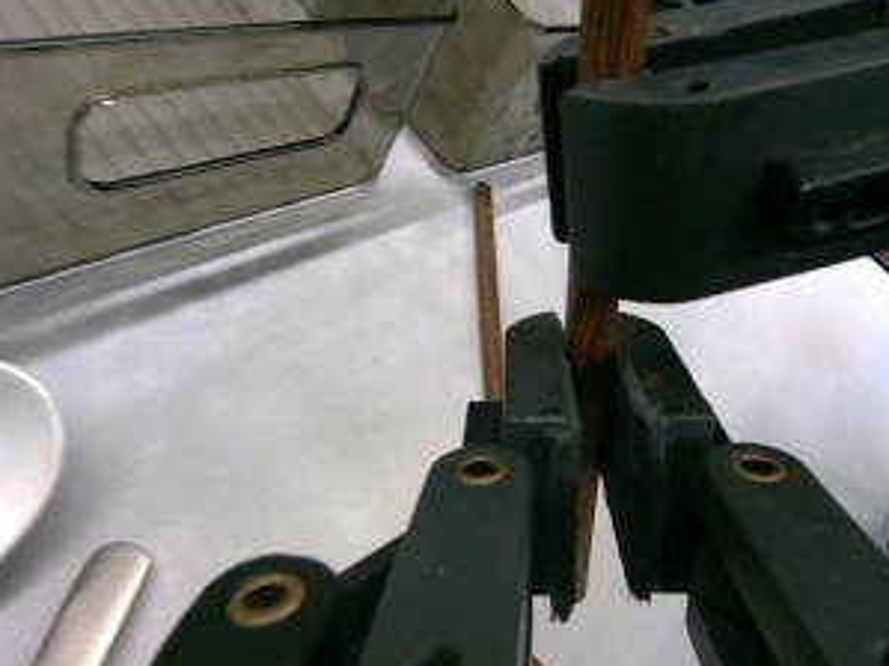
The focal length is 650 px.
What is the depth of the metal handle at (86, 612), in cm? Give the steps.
Actual size ≈ 1.2 cm
Edge pixels: (66, 602), (120, 629)
Size in pixels = √((120 − 66)² + (629 − 602)²) = 60 px
Distance = focal length × actual size ÷ size in pixels = 650 × 1.2 ÷ 60 = 13.0 cm
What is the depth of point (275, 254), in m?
0.215
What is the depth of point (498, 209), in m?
0.284
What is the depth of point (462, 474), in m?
0.067
